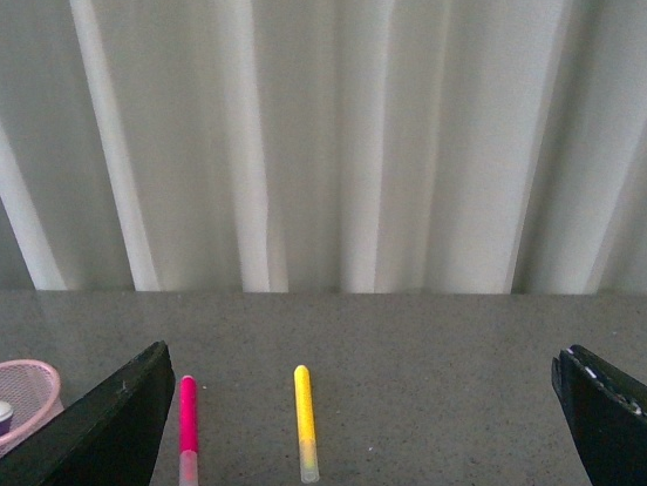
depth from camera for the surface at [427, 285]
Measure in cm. I'd estimate 70.8 cm.
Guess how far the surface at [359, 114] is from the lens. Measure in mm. Around 562 mm.
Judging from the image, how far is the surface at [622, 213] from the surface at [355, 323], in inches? My estimate is 14.9 in.
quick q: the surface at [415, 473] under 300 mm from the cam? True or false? False
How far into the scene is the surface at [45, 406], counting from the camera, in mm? The camera is 342 mm from the surface at [45, 406].
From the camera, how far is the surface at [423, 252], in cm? That's 68.2 cm.
